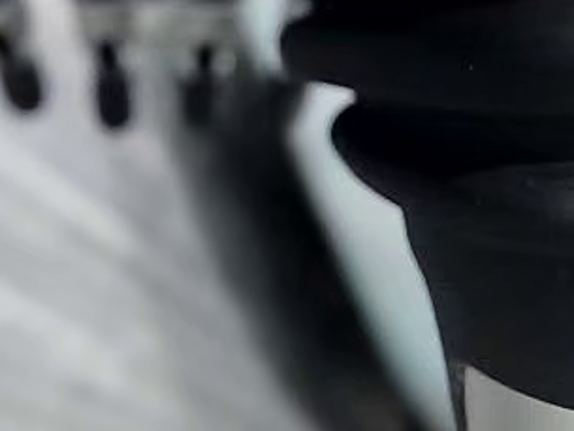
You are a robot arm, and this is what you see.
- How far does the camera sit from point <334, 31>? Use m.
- 0.078 metres
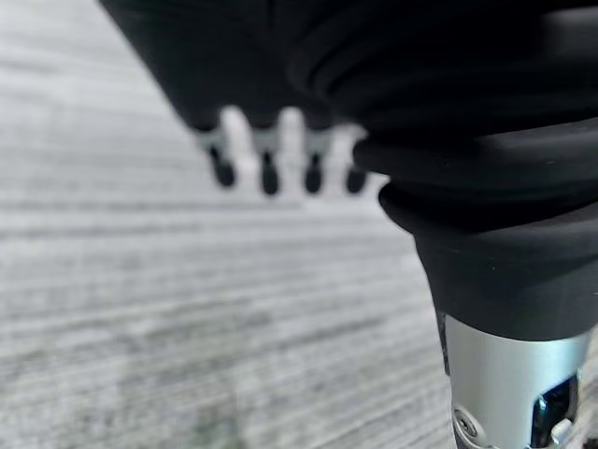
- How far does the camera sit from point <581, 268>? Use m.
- 0.067 metres
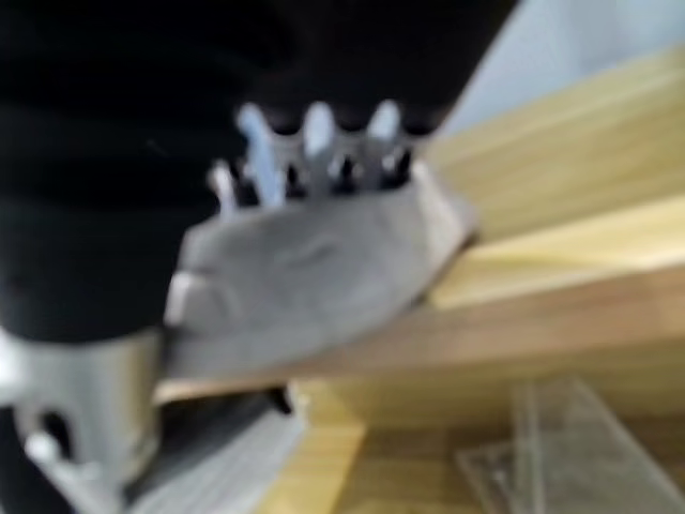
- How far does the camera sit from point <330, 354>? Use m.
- 0.122 metres
